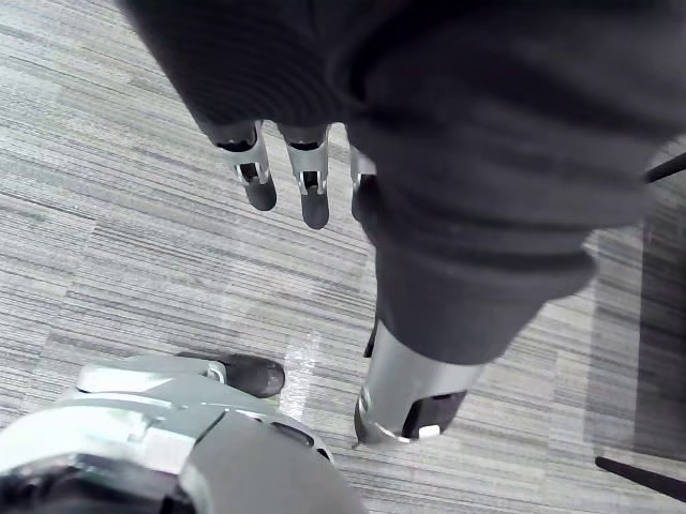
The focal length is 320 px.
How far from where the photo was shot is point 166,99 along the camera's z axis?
58.3 cm

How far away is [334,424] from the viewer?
0.580 metres

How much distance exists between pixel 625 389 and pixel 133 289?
1055 mm

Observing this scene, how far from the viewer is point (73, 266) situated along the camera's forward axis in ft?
1.670

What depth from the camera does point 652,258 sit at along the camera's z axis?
33.04 inches

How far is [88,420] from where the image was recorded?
0.472 ft

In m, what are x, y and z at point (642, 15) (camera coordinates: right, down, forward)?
(0.034, -0.030, 0.036)

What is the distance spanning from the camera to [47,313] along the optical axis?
49.1 centimetres

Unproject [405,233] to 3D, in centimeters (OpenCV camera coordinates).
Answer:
(1.1, -0.7, 6.3)

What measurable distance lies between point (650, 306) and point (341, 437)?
0.836 meters

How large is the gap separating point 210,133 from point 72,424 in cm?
14.0

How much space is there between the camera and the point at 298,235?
23.78 inches

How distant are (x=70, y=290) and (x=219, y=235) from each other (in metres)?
0.235

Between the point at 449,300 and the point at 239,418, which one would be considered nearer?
the point at 449,300

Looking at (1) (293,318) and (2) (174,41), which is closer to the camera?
(2) (174,41)

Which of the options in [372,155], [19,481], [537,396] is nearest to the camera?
[372,155]

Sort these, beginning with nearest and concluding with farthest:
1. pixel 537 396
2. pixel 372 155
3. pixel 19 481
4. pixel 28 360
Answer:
pixel 372 155
pixel 19 481
pixel 28 360
pixel 537 396

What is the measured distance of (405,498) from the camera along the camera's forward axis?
1.968 ft

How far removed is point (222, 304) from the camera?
55.2cm

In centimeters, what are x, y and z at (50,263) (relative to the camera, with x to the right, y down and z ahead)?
(-46.8, -0.8, 50.2)

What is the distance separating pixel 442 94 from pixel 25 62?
823 mm

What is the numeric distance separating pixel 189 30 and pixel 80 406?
17.3 cm

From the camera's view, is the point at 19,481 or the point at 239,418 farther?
the point at 239,418
